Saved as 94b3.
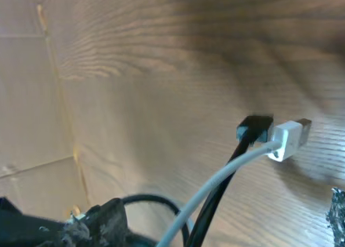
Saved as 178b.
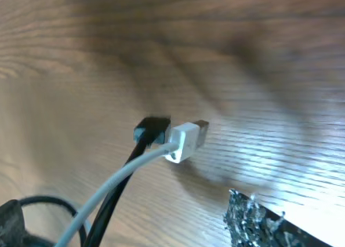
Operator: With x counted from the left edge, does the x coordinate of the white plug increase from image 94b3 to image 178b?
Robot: No.
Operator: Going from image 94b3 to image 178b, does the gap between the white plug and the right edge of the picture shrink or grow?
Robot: Grow.
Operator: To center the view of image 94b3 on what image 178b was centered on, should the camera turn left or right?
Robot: Right.
